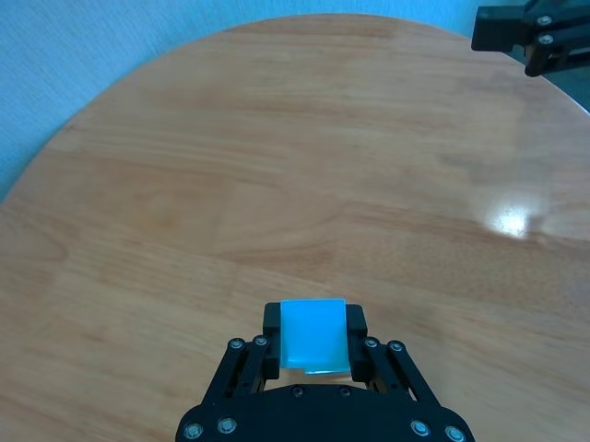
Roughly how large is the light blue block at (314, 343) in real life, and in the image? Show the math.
True size ≈ 3.1 cm
Edges: (313, 299), (315, 373)
Apparent size = √((315 − 313)² + (373 − 299)²) = 74 px
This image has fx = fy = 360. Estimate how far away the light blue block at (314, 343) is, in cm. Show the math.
Distance = focal length × true size / apparent size = 360 × 3.1 / 74 = 15.1 cm
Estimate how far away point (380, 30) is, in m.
0.39
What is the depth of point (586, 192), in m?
0.27
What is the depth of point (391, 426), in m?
0.10
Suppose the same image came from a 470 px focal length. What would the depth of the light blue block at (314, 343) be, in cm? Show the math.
Distance = focal length × true size / apparent size = 470 × 3.1 / 74 = 19.7 cm
